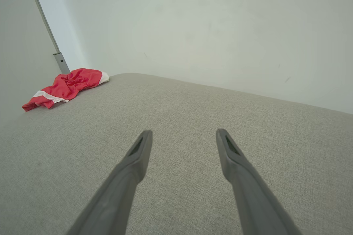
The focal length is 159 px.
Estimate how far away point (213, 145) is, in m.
0.23
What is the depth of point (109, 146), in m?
0.25
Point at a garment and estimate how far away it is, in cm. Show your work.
Location: (67, 87)
Endpoints: (23, 108), (97, 70)
Apparent span = √((97 − 23)² + (108 − 70)²) = 83 px
Real span ≈ 22.6 cm
Depth = focal length × real span ÷ apparent span = 159 × 22.6 ÷ 83 = 43.3 cm
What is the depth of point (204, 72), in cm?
60.4
